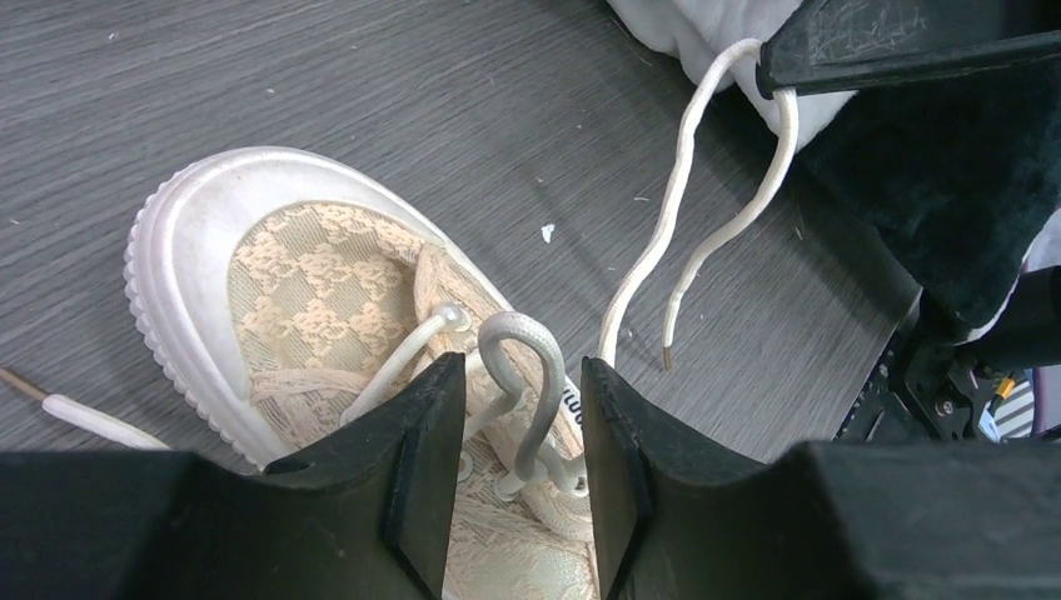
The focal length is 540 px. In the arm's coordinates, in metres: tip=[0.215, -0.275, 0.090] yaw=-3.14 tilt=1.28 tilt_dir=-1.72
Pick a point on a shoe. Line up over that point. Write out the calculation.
Shoe: pixel (303, 293)
Where the gripper would land: (495, 381)
Error right in the picture ≈ -0.057 m
Error up in the picture ≈ 0.024 m
Picture right, in the arm's axes = (cos(yaw), sin(yaw)) = (cos(-3.14), sin(-3.14)) = (-1.000, -0.002)
Picture up, in the arm's axes = (-sin(yaw), cos(yaw)) = (0.002, -1.000)
Move = error right · picture right + error up · picture up = -0.057 · (-1.000, -0.002) + 0.024 · (0.002, -1.000) = (0.057, -0.024) m
Target = tip + move = (0.215, -0.275) + (0.057, -0.024) = (0.272, -0.299) m
Distance to move = √(0.057² + (-0.024)²) = 0.062 m
Already lined up (within 0.02 m)? 0.062 ≥ 0.02, so no
